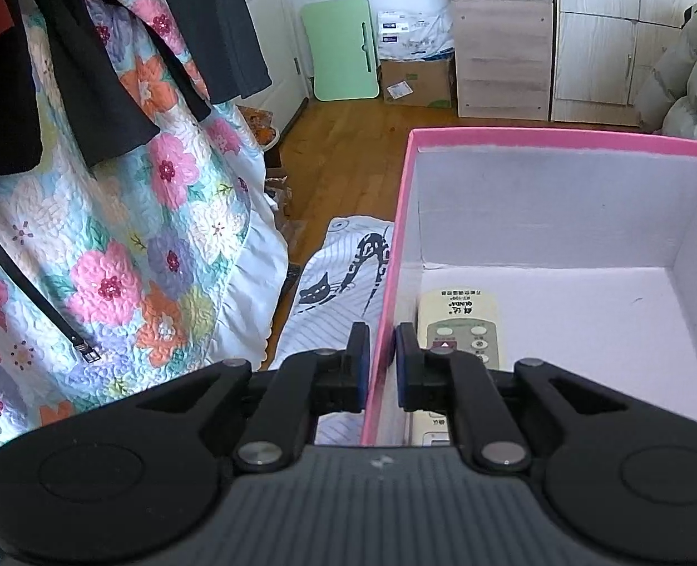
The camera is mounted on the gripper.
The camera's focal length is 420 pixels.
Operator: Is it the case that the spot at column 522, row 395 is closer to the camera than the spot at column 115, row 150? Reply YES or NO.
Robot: YES
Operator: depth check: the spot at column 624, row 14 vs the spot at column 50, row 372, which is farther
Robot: spot at column 624, row 14
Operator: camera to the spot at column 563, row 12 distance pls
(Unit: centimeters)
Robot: 126.8
